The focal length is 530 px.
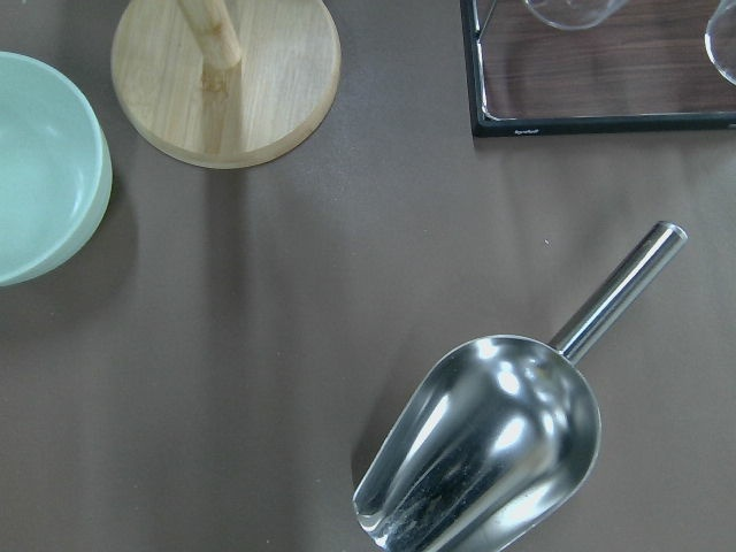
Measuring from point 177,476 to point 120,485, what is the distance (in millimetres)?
33

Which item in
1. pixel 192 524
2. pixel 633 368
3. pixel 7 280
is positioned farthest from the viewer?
pixel 633 368

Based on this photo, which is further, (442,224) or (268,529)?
(442,224)

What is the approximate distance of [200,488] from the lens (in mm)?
311

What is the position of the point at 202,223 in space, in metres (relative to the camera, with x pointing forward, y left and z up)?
(0.339, 0.106, 0.032)

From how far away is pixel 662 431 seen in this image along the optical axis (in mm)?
327

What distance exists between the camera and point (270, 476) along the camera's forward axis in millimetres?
313

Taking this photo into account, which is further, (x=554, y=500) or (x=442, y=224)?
(x=442, y=224)

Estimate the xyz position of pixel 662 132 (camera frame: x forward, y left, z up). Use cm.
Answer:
(36.3, -20.1, 9.7)

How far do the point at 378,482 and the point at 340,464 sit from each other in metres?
0.028

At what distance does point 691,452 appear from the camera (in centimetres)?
32.5

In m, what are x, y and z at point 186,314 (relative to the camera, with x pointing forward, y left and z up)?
(0.328, 0.113, -0.025)

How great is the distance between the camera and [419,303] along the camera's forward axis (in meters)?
0.335

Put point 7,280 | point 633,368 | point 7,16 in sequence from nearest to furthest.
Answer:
point 7,280 < point 633,368 < point 7,16

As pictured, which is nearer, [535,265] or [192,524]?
[192,524]

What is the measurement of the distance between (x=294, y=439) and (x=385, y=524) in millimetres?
71

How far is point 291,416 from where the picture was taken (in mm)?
320

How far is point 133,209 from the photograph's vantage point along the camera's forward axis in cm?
33.8

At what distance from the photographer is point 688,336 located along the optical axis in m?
0.338

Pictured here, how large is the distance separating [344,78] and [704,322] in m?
0.285

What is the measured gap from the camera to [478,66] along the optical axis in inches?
14.20

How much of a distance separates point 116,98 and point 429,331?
0.840 feet

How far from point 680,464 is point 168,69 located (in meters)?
0.407
